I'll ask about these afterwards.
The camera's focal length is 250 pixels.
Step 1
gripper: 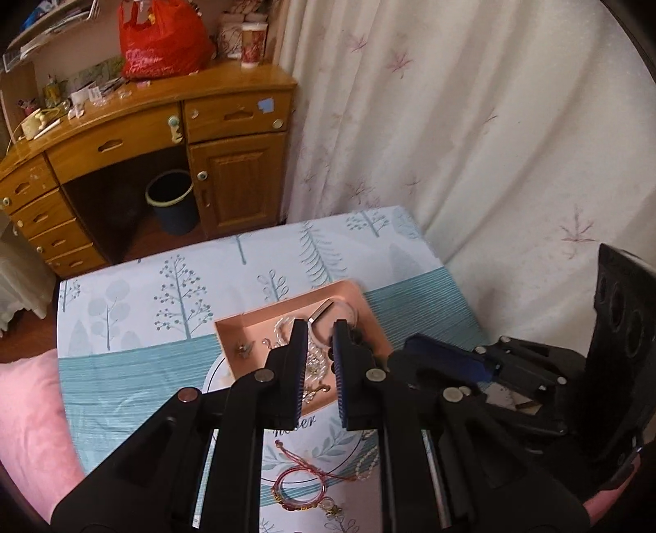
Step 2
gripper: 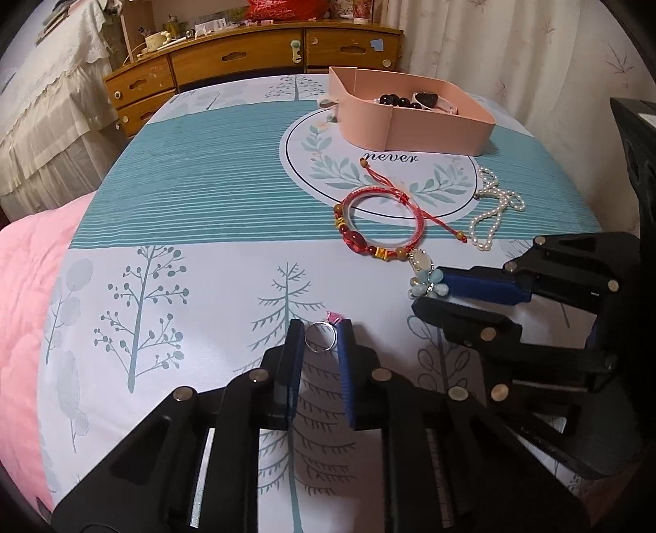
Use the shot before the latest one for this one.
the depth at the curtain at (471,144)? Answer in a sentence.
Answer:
The range from the camera to the curtain at (471,144) is 13.3 inches.
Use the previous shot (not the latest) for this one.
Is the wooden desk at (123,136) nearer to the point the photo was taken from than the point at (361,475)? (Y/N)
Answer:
N
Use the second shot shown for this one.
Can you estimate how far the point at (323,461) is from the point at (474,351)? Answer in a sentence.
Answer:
In the real scene, the point at (474,351) and the point at (323,461) are separated by 4.1 inches, point to point.
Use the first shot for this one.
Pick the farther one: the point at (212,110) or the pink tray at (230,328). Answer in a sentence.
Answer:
Of the point at (212,110) and the pink tray at (230,328), the one sitting further away is the point at (212,110).
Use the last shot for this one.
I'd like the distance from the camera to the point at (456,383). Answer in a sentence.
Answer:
The point at (456,383) has a depth from the camera of 4.5 inches.
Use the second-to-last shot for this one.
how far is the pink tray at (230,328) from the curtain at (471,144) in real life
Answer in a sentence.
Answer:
The straight-line distance between the curtain at (471,144) and the pink tray at (230,328) is 18.1 inches.
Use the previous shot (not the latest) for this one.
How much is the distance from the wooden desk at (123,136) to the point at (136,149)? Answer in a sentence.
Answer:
A string stretched from the wooden desk at (123,136) to the point at (136,149) would measure 3.3 inches.
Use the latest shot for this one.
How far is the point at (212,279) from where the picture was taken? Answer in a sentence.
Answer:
The point at (212,279) sits 5.9 inches from the camera.
